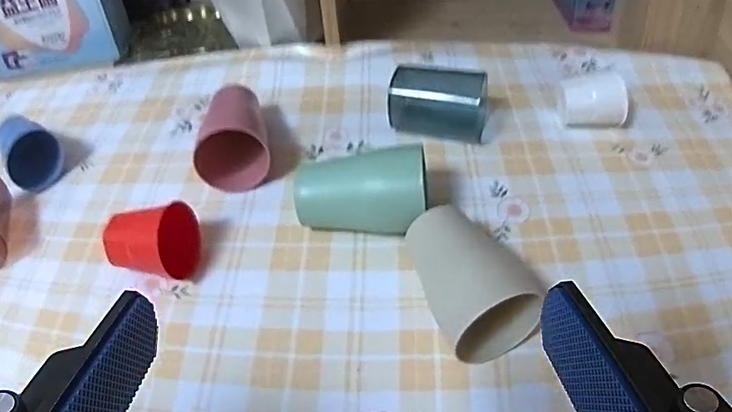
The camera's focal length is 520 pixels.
Prompt: Which way should a virtual pan shift the view, left or right, so that the blue cup located at column 27, row 150 drifts toward the centre?
Response: left

Prompt: Within the frame, could more equal-width items be lined up side by side to the left of the red cup located at column 153, row 238 than to its right?
Response: no

Prompt: Would the pink cup located at column 232, row 149 need a longer hook than the beige cup located at column 472, row 292 to pull it in to the camera?
Response: yes

Prompt: If the red cup located at column 153, row 238 and the beige cup located at column 472, row 292 swapped places, would the red cup located at column 153, row 238 end up farther right in the picture?
Response: yes

Prompt: Towing the small white cup located at column 595, row 100 and the beige cup located at column 472, row 292 away from the lens together, is the beige cup located at column 472, row 292 the trailing one?
Response: yes

Prompt: If a card slides sideways across the lens and the small white cup located at column 595, row 100 is still visible after the blue cup located at column 27, row 150 is hidden, which side did the card come from, left or right?
Response: left

